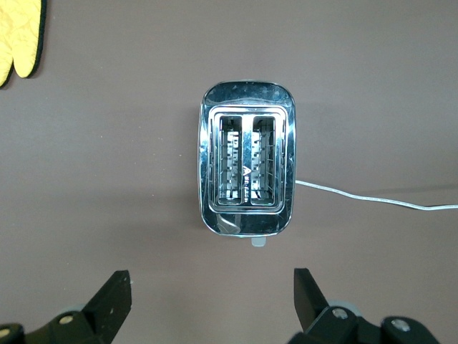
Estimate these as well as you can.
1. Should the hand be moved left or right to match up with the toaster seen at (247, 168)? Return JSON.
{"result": "right"}
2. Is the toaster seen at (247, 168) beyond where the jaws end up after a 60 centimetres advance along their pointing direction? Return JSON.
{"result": false}
